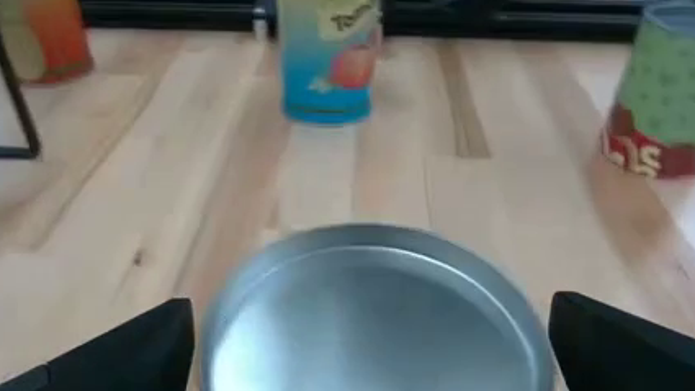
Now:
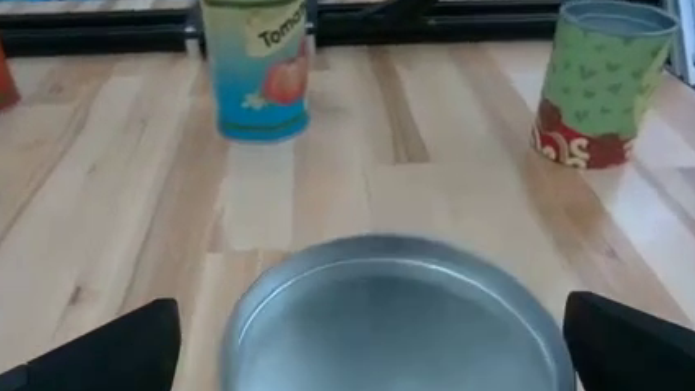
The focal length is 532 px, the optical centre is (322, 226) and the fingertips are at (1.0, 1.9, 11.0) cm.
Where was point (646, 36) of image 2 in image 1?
out of view
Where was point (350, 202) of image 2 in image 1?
[409, 192]
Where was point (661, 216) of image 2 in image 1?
out of view
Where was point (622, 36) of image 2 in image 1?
out of view
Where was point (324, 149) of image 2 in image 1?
[385, 138]
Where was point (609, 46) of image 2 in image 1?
[694, 52]
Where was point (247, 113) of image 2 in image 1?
[312, 96]
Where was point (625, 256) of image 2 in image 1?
[694, 272]
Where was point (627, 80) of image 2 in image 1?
out of view
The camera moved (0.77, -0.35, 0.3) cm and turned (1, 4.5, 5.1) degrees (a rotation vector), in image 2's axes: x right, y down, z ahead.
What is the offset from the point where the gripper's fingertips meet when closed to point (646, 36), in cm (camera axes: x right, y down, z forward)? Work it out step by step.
In image 1: out of view, so can't triangulate
Depth by eye: about 28.4 cm
Right of the camera: about 17.6 cm
Down from the camera: about -10.3 cm
From the fingertips = (right, down, depth) - fingertips = (17.6, -10.3, 28.4) - (1.0, 1.9, 11.0) = (16.6, -12.2, 17.4) cm
Would closing now pinch that exact spot? no
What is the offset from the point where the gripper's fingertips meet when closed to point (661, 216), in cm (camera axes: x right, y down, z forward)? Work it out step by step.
In image 1: out of view, so can't triangulate
Depth by eye: about 29.4 cm
Right of the camera: about 19.0 cm
Down from the camera: about -0.5 cm
From the fingertips = (right, down, depth) - fingertips = (19.0, -0.5, 29.4) - (1.0, 1.9, 11.0) = (18.0, -2.4, 18.4) cm
Would closing now pinch that exact spot? no
